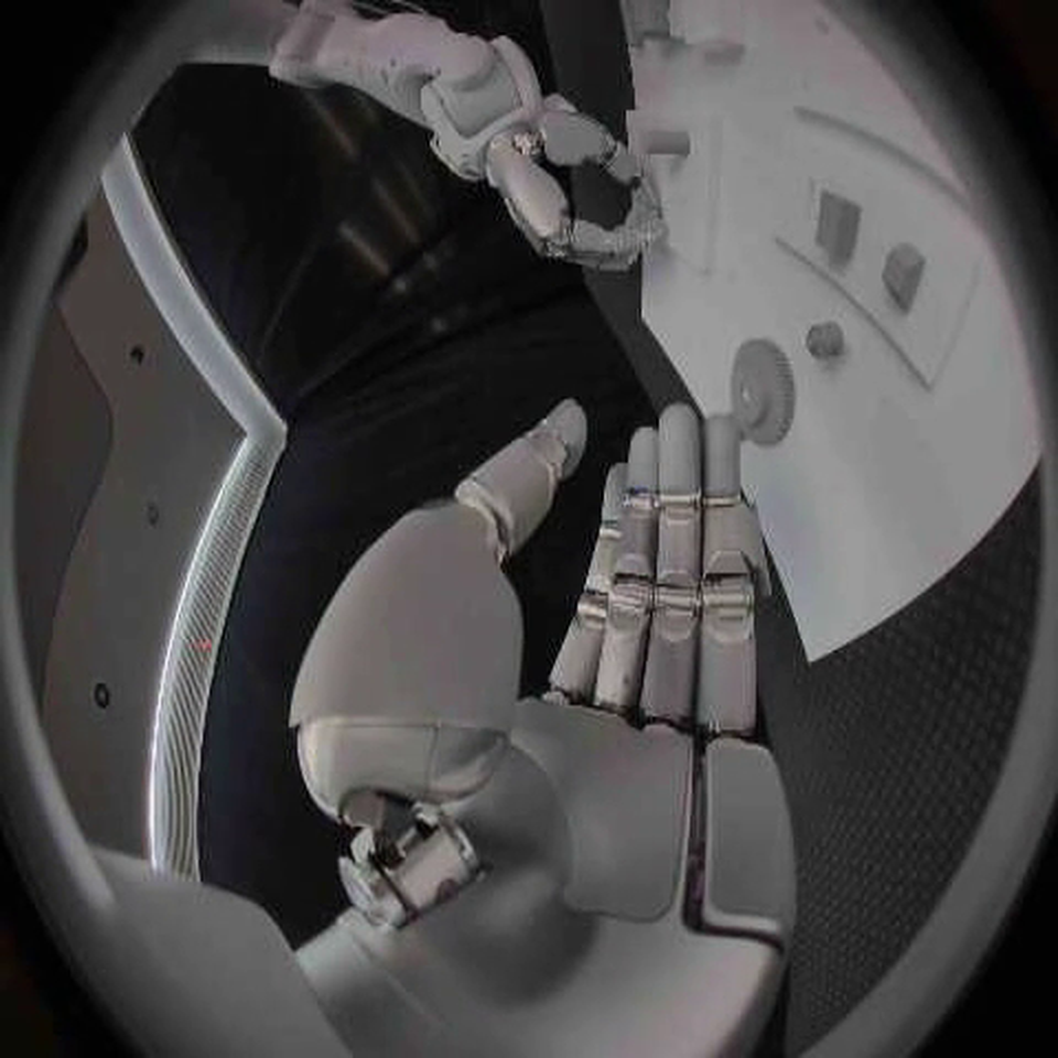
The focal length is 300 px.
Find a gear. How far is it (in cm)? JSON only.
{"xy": [765, 389], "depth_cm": 15.4}
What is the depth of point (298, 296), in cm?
99.8
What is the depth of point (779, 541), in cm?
18.3
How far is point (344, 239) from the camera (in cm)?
89.0
